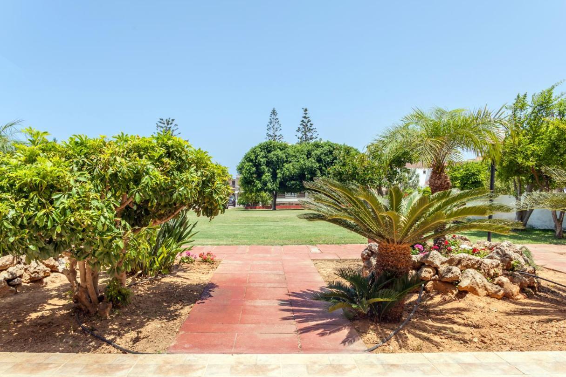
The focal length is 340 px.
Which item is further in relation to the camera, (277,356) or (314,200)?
(314,200)

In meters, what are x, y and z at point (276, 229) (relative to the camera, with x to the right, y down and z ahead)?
(-0.33, 2.03, 16.83)

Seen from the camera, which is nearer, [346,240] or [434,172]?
[434,172]

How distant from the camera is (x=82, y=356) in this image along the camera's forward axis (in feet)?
12.5

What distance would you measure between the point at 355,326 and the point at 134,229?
3.49 meters

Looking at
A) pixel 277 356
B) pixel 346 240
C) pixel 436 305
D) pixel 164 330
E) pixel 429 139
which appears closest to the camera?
pixel 277 356

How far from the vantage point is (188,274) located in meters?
7.51

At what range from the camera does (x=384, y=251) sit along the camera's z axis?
517 cm

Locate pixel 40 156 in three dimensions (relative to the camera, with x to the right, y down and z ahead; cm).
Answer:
(-282, -37, 397)

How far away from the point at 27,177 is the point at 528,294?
25.5ft

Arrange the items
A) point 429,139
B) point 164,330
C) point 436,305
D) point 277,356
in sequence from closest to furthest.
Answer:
point 277,356 < point 164,330 < point 436,305 < point 429,139

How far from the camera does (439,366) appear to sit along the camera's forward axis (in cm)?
359

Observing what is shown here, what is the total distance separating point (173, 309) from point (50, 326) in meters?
1.62

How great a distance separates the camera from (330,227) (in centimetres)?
1865

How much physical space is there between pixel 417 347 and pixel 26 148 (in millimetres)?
5184

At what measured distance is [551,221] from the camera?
17624mm

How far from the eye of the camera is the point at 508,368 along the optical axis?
3.56m

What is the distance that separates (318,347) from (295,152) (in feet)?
110

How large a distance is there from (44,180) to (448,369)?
461 cm

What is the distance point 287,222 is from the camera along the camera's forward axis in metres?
21.1

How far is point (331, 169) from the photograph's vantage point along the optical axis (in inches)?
647

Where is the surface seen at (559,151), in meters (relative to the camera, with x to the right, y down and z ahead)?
(10.97, -1.48, 13.54)

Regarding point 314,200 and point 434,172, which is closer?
point 314,200
